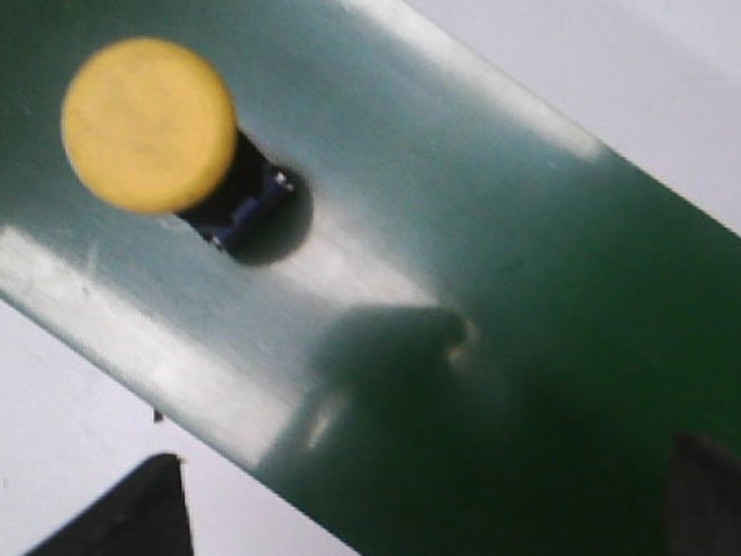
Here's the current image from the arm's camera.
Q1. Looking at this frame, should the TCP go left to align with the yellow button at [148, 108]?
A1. yes

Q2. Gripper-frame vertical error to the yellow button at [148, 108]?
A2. up 4.5 cm

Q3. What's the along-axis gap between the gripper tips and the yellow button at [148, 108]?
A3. 8.2 cm

